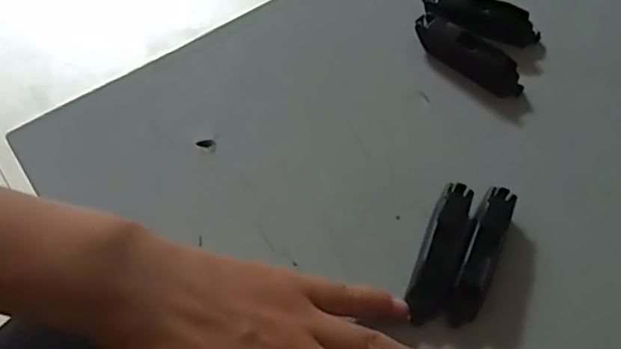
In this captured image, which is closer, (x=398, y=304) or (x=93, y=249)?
(x=93, y=249)

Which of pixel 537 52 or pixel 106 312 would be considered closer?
pixel 106 312

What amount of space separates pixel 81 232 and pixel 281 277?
0.091m

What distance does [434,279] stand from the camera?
0.291m

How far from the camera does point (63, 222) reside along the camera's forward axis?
0.853 feet

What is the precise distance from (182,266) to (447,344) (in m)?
0.132

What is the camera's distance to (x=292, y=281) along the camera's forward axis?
0.274 m

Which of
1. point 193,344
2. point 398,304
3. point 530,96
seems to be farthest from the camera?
point 530,96

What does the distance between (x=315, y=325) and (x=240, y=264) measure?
0.045 meters

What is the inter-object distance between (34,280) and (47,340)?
0.186 m

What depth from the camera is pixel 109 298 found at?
246 millimetres

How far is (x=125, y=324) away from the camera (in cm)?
24.6

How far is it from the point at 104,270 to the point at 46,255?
0.027 meters

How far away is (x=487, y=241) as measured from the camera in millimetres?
296

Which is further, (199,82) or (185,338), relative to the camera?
(199,82)

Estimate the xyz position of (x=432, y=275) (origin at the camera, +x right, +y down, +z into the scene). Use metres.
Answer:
(0.060, 0.049, 0.291)

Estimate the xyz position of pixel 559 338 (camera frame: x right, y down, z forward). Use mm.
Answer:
(122, 81, 291)

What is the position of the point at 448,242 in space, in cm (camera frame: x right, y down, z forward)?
(6.9, 3.4, 29.4)

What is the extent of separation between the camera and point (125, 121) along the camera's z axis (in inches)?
14.03

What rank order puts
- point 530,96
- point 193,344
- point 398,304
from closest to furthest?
1. point 193,344
2. point 398,304
3. point 530,96

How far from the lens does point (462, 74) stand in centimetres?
36.6

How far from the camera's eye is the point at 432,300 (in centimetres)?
29.0

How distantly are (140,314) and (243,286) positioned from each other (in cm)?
4.5
